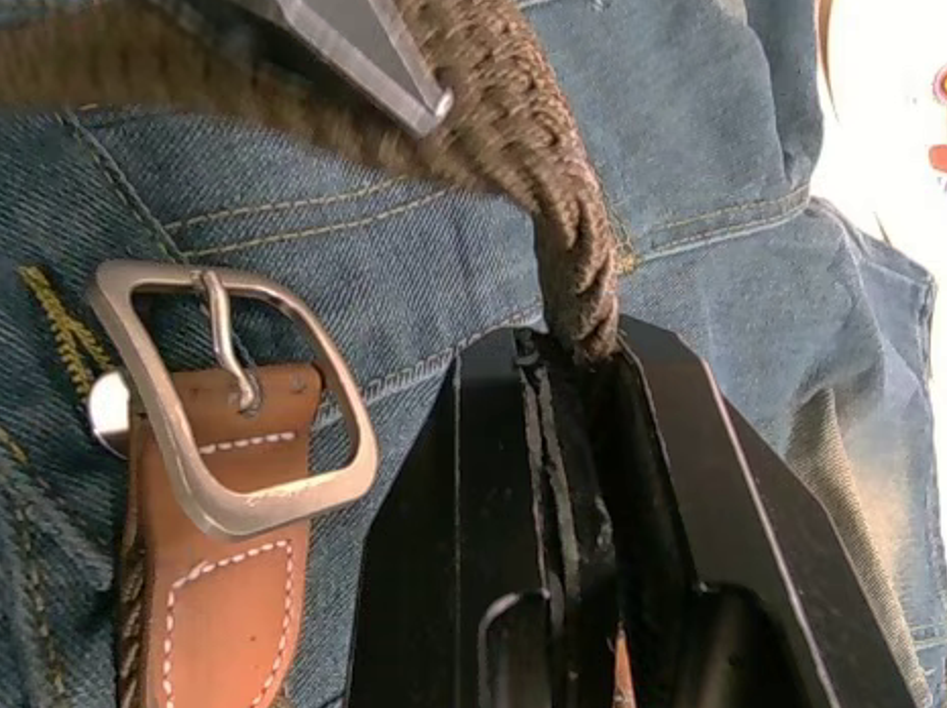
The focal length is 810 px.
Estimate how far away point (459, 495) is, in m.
0.06
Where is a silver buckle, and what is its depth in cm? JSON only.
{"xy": [227, 515], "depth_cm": 10.8}
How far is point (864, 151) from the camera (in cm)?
42.7
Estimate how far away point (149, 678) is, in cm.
10.9
